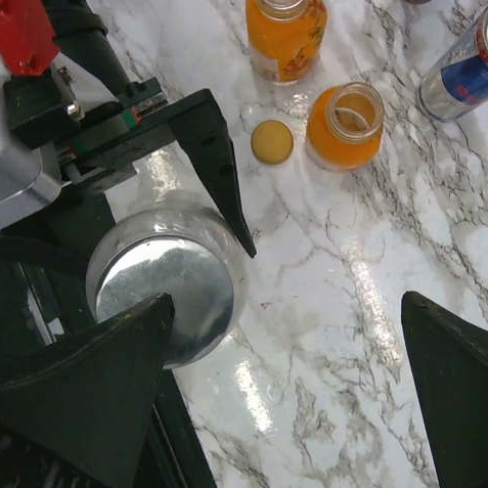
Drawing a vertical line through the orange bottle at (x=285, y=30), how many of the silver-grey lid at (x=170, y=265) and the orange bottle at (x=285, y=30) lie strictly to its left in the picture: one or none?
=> one
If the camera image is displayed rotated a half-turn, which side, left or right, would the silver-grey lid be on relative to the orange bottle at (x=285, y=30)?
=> right
